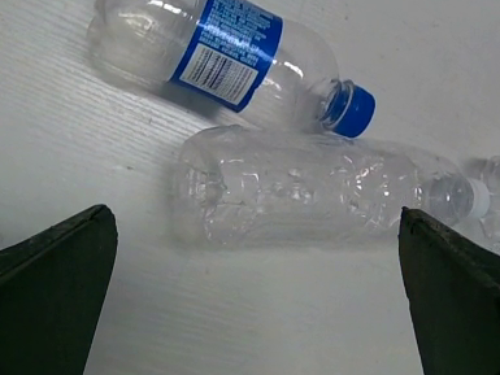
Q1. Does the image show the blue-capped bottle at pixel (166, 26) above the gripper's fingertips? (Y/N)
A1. Y

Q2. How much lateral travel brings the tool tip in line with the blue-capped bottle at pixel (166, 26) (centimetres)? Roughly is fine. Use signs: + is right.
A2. -5

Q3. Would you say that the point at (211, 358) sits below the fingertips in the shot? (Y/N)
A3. Y

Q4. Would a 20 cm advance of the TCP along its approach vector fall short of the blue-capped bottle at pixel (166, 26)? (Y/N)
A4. N

